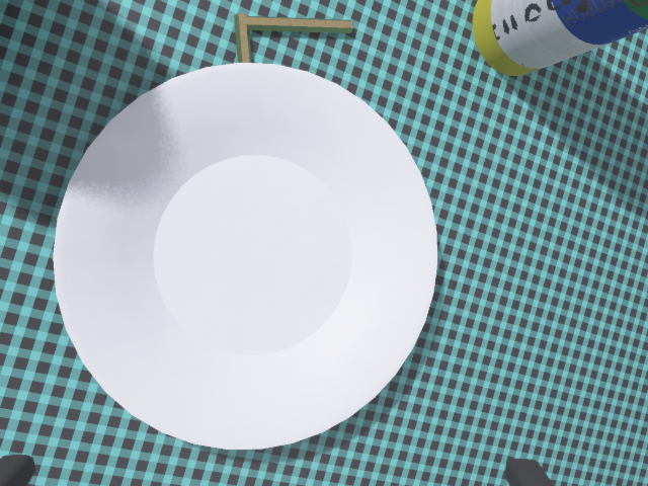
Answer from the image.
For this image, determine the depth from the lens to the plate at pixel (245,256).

0.229m.

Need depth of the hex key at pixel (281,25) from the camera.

0.228m.

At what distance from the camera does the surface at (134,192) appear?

0.207m.

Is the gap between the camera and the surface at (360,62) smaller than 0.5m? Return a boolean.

True

